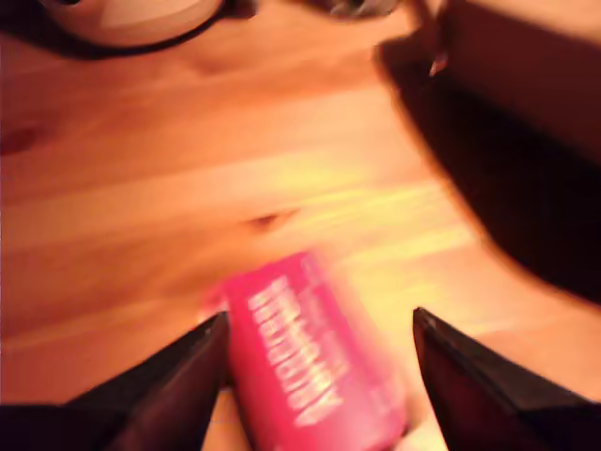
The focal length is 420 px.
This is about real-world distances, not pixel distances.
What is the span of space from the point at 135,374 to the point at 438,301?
0.474ft

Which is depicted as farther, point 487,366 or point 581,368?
point 581,368

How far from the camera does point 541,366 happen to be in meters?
0.177

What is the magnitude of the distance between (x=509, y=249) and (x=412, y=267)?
4.9 centimetres

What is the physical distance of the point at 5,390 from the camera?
0.185m

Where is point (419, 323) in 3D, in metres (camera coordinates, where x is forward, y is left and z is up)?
(0.119, -0.033, -0.027)

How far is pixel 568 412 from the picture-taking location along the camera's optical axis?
0.198 feet

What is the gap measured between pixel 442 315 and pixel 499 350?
2.6 cm

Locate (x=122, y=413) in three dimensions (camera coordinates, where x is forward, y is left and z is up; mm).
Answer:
(73, 31, -32)

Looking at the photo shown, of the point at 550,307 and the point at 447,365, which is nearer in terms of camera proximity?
the point at 447,365

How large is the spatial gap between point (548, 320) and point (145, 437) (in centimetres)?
17.6

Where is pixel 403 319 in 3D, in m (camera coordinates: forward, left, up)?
(0.192, -0.045, -0.041)

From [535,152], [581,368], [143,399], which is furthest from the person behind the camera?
[535,152]

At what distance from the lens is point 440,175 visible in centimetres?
24.1

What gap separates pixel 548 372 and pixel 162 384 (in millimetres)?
160

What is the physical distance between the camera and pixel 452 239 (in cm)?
21.5

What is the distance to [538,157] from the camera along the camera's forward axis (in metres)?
0.245

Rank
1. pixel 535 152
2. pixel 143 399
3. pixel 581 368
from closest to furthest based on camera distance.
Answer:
pixel 143 399
pixel 581 368
pixel 535 152

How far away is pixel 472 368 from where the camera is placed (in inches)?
3.51

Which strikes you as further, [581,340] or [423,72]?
[423,72]

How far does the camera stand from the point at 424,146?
0.255 m

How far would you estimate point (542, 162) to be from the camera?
242mm
